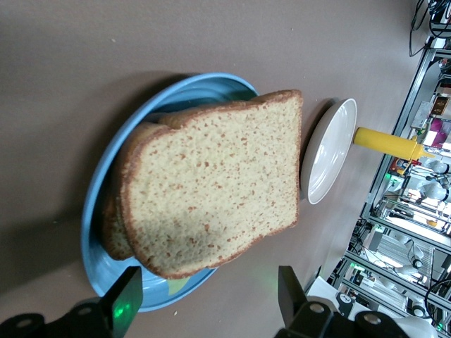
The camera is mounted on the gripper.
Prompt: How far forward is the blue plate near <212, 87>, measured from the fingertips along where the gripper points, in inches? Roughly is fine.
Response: Roughly 2 in.

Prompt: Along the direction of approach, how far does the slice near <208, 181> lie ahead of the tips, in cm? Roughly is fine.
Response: About 2 cm.

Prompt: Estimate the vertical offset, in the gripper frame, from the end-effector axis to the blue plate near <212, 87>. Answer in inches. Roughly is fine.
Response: Up 5 in.

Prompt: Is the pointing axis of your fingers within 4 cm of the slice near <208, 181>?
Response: no

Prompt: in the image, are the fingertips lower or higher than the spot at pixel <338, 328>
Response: Higher.

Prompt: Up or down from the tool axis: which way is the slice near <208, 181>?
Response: Up.

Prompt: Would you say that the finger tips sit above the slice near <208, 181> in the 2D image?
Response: No.

